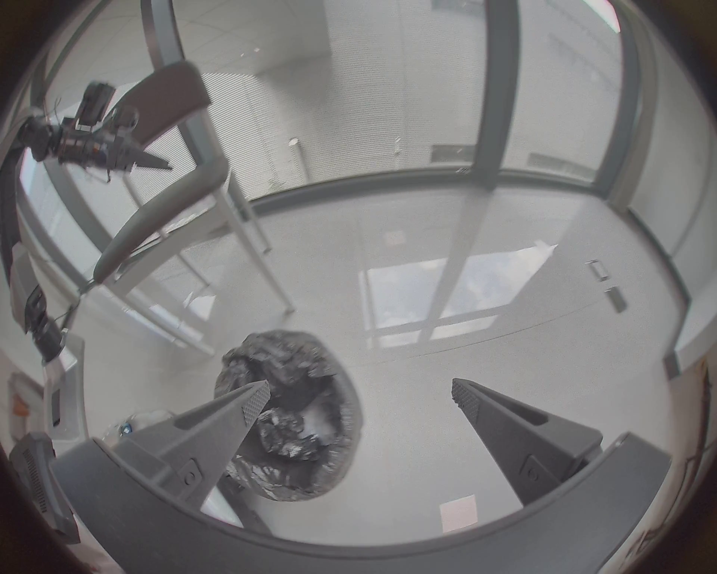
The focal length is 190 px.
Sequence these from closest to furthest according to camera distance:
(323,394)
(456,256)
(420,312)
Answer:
(323,394) < (420,312) < (456,256)

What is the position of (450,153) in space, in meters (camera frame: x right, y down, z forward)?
(0.520, -0.756, 0.897)

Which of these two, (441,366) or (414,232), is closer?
(441,366)

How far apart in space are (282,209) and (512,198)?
1.328m

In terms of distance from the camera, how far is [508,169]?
916 millimetres

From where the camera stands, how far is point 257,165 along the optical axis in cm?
86.3

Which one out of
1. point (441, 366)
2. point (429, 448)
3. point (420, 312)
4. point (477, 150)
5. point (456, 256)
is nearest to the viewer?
point (429, 448)

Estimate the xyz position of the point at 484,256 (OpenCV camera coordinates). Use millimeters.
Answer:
(477, -116, 645)

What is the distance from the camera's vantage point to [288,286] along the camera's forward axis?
67.9 centimetres

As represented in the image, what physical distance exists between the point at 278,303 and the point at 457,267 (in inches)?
25.07

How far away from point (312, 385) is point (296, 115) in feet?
3.536

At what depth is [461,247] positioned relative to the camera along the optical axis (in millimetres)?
687

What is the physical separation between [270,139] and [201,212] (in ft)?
2.583

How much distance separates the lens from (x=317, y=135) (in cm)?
79.5

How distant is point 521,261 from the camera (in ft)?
1.990

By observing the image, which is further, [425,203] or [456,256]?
[425,203]

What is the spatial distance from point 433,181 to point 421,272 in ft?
2.172

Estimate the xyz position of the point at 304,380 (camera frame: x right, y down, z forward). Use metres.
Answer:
(-0.079, 0.134, 0.259)

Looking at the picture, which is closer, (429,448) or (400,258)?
(429,448)

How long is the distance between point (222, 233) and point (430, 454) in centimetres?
135.8

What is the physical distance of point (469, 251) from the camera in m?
0.667

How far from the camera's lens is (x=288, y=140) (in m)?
0.790

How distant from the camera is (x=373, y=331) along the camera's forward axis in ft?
1.768
